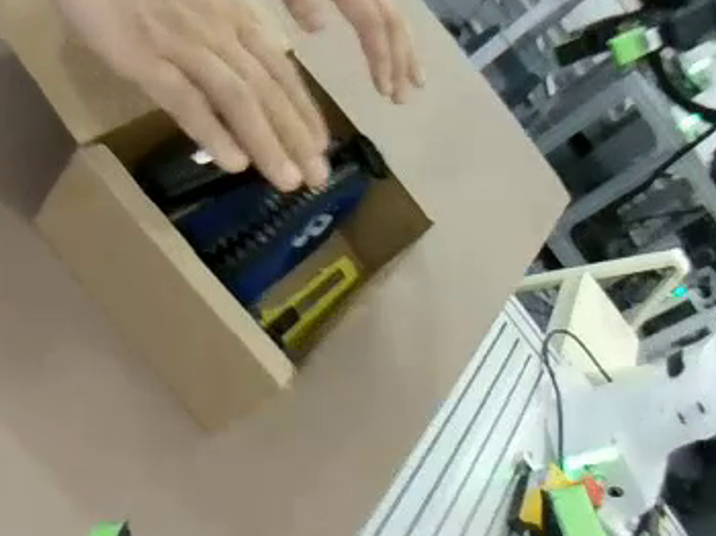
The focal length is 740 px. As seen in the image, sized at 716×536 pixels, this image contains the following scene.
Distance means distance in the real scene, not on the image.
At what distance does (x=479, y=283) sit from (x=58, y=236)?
17.58 inches

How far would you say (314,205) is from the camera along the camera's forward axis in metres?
0.48

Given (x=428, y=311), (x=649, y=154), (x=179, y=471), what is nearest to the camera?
(x=179, y=471)

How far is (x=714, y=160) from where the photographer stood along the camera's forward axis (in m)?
2.31

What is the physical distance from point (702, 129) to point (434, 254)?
188.4 cm

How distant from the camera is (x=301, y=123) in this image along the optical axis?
0.40m

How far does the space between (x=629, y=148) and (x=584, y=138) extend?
18.2cm

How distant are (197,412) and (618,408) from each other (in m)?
0.62

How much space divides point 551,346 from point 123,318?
75.4cm

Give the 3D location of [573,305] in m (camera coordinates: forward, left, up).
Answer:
(1.339, -0.400, -0.067)

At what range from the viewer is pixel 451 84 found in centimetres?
93.1

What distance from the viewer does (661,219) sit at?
2478 mm

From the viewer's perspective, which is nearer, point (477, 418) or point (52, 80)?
point (52, 80)

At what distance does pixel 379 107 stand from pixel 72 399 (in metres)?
0.49

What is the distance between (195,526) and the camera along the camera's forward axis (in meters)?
0.42

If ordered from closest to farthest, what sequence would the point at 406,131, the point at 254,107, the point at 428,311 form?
1. the point at 254,107
2. the point at 428,311
3. the point at 406,131

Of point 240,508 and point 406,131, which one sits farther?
point 406,131

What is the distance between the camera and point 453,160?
33.05 inches

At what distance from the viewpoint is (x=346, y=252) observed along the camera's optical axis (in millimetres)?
636

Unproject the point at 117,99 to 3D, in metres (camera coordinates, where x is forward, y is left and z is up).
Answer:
(0.432, 0.146, 0.105)

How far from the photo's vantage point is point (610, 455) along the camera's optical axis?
886mm

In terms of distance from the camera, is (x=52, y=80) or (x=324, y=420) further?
(x=324, y=420)

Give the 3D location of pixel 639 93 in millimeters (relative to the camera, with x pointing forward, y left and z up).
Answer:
(2221, -897, 564)
